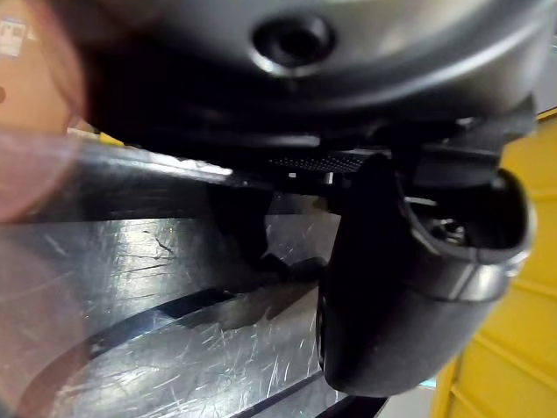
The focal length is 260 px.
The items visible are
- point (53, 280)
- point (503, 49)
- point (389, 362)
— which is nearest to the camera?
point (503, 49)

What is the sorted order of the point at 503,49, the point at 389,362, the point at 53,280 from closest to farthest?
1. the point at 503,49
2. the point at 389,362
3. the point at 53,280

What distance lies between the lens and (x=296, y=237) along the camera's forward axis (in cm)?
12.9

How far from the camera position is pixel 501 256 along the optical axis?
0.047 meters

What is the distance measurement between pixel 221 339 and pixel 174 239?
0.058m

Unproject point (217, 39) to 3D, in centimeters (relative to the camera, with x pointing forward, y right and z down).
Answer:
(4.6, -1.0, -2.8)

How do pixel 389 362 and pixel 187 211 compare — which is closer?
pixel 389 362

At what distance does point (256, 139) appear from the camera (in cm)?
6.4

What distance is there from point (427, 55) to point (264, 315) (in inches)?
5.13

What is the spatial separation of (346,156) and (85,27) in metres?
0.063

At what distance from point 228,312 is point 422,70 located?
122 mm

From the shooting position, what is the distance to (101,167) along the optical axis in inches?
3.54

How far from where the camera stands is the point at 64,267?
9.8 cm

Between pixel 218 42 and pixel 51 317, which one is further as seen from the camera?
pixel 51 317

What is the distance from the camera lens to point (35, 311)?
0.096 m

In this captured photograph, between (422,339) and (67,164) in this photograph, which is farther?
(67,164)

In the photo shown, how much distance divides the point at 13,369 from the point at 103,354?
29 millimetres

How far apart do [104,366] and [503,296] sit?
0.138 meters

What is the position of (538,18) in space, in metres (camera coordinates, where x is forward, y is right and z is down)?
(0.038, 0.039, -0.029)

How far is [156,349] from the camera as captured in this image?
112 mm

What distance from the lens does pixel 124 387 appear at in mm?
109

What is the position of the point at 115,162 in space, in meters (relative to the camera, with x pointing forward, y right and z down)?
(0.091, -0.054, -0.015)

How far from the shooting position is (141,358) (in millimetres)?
110
